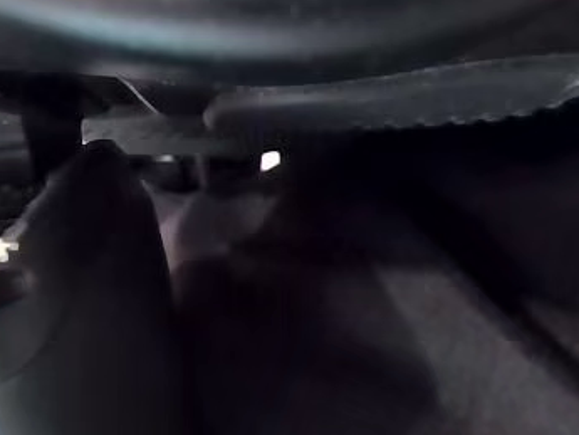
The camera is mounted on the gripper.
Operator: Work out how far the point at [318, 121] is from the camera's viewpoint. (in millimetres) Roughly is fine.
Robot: The camera is 77 mm from the point at [318, 121].
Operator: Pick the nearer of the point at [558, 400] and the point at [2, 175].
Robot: Going with the point at [2, 175].
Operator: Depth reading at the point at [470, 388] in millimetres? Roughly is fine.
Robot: Its depth is about 88 mm.
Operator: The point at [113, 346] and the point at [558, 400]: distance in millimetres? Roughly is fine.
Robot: Just about 72 mm.
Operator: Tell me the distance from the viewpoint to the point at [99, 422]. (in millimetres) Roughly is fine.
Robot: That's 65 mm.
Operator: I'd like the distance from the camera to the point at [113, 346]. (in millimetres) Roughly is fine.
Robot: Around 67 mm.
